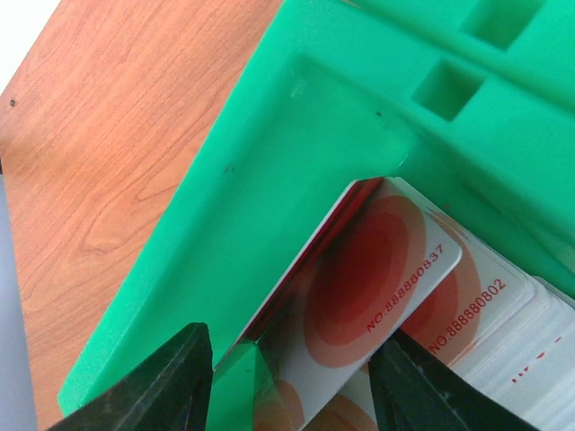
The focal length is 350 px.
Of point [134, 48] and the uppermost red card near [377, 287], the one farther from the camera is point [134, 48].
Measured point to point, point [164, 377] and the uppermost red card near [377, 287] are 2.0 inches apart.
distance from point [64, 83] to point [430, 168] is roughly 11.1 inches
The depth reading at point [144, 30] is 8.5 inches.
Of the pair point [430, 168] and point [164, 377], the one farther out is point [430, 168].
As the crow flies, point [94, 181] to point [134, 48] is 3.6 inches.
